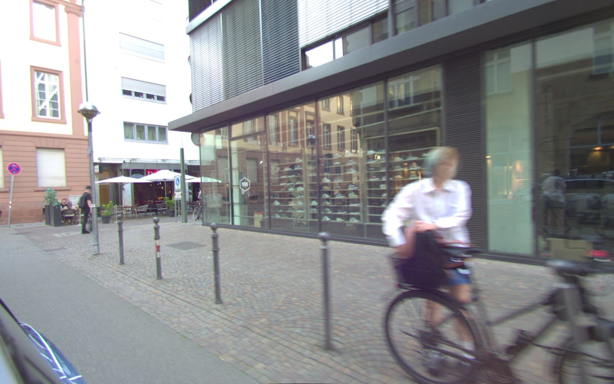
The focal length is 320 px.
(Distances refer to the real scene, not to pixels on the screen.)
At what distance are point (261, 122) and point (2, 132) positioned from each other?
15785 mm

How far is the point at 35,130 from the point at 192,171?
33.6 ft

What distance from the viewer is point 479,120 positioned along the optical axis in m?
5.75

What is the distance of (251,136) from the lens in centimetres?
1038

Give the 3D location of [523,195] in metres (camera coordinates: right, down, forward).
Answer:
(3.84, 0.07, 5.55)

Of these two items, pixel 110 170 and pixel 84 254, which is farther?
pixel 110 170

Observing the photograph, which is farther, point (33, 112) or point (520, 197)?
point (33, 112)

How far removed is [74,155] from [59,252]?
12.4 meters

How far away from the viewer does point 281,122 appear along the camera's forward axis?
32.4ft

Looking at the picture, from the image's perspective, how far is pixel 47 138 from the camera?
18.1 metres

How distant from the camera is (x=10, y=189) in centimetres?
1695

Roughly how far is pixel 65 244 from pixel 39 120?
11.8 m

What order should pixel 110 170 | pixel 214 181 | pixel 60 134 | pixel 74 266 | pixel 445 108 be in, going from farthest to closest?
pixel 214 181
pixel 110 170
pixel 60 134
pixel 74 266
pixel 445 108

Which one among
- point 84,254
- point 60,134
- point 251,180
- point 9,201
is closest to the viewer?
point 84,254

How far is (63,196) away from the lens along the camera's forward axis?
61.0ft

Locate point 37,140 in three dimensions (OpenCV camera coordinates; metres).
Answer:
(-14.75, -2.70, 17.81)

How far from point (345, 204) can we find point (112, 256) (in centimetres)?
595

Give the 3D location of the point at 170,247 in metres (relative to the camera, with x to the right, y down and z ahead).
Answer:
(-3.52, 1.47, 8.53)

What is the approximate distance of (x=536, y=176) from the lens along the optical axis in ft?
16.9

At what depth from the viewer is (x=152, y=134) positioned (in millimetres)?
22677

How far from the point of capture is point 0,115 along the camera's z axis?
16.7 metres

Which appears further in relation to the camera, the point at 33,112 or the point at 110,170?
the point at 110,170

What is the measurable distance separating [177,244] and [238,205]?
321cm
